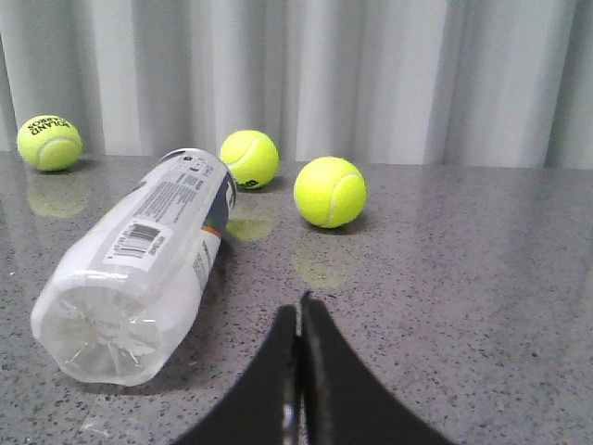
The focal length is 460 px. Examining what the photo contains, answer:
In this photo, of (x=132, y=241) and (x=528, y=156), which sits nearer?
(x=132, y=241)

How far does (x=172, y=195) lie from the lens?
0.958 feet

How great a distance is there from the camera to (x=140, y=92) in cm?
61.8

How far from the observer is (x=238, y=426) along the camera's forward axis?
0.214ft

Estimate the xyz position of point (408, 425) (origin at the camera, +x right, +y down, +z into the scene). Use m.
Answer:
(0.016, 0.030, 0.065)

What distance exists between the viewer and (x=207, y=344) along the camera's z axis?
0.265 metres

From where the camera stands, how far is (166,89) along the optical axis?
63.3 centimetres

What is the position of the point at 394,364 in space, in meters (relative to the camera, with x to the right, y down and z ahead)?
(0.056, 0.085, 0.254)

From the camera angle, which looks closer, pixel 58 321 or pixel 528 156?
pixel 58 321

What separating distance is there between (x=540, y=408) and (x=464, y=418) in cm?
4.1

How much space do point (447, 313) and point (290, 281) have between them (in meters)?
0.110

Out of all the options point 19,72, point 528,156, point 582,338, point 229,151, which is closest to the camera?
point 582,338

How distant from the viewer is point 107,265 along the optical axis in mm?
211

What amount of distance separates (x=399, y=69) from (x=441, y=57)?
54mm

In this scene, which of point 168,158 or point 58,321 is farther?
point 168,158

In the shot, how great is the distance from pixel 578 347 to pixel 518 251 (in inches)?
5.30

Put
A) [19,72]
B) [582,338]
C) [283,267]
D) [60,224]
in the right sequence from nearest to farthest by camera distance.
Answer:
[582,338]
[283,267]
[60,224]
[19,72]

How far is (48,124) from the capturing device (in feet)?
1.764

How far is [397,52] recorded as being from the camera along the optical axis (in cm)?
61.3

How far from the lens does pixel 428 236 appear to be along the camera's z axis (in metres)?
0.422

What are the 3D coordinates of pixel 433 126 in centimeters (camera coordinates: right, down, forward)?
(19.6, -12.0, 64.3)

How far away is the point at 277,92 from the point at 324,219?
296mm

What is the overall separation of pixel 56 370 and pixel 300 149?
47.5 cm
